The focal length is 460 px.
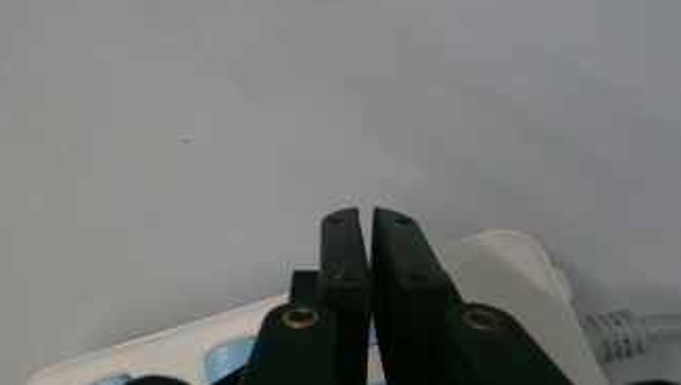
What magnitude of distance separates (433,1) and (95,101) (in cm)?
16.5

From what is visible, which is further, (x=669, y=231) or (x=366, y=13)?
(x=366, y=13)

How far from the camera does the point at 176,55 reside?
0.716 ft

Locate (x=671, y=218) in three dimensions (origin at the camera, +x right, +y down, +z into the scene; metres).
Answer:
(0.106, 0.009, 0.149)

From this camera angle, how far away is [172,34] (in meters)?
0.23

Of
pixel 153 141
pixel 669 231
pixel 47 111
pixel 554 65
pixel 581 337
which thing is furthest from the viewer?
pixel 47 111

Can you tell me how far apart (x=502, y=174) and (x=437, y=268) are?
0.327 ft

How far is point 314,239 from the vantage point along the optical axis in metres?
0.17

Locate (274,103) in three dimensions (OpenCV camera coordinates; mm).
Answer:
(-29, -38, 196)

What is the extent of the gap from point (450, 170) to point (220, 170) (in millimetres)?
92

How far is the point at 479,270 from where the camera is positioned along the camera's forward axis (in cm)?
12.7

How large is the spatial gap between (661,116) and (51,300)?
0.24 metres

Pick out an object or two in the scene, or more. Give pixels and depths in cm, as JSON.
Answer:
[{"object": "strip", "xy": [504, 275], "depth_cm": 12.5}]

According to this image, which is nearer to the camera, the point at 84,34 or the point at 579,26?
the point at 579,26

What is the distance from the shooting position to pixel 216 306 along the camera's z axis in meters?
0.17

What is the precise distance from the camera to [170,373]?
0.13 m

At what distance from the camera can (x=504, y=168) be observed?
0.545ft

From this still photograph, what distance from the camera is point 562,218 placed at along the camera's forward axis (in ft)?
0.51
